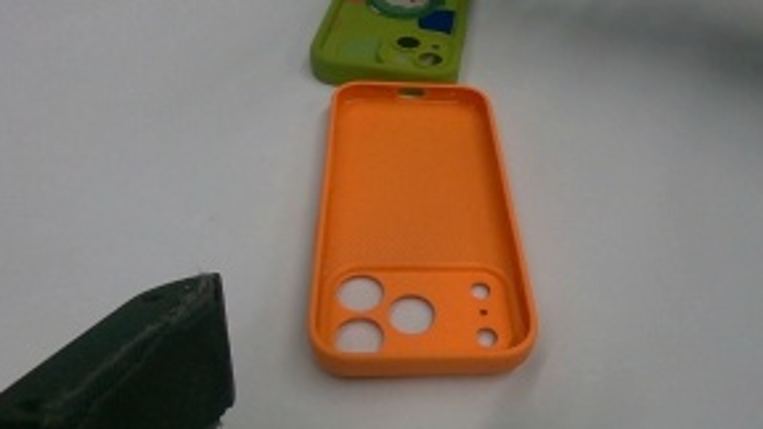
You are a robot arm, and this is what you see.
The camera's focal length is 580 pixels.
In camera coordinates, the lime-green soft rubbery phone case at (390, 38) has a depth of 303 mm.
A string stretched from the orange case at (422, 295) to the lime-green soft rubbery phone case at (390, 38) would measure 162 mm.
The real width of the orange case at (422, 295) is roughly 76 mm.
